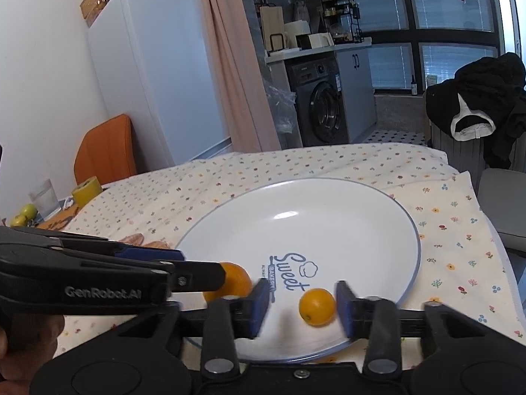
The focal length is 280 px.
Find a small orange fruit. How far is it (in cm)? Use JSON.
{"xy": [317, 303], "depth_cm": 18.0}
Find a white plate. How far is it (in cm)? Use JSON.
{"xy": [303, 234], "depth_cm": 27.4}
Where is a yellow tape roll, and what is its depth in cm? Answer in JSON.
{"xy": [87, 190], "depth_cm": 51.6}
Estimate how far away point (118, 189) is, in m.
0.550
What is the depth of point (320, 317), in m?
0.178
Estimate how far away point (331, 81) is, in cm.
185.1
